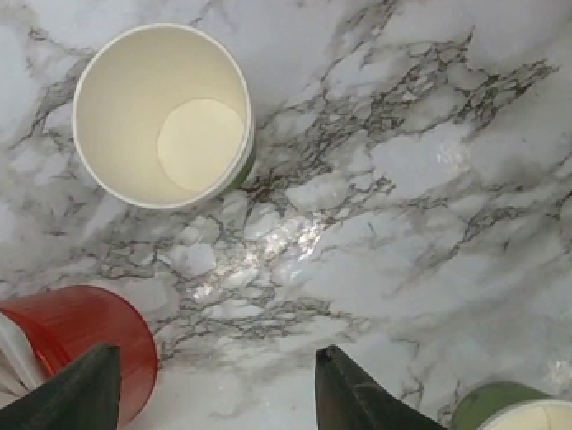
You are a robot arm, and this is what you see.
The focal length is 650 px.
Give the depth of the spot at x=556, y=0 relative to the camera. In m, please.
0.42
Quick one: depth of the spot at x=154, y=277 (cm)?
44
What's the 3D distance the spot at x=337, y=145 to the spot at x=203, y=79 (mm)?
98
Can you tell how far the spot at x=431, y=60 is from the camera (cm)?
43
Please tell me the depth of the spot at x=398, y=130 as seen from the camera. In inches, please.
17
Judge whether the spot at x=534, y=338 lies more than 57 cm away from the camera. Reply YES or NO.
NO
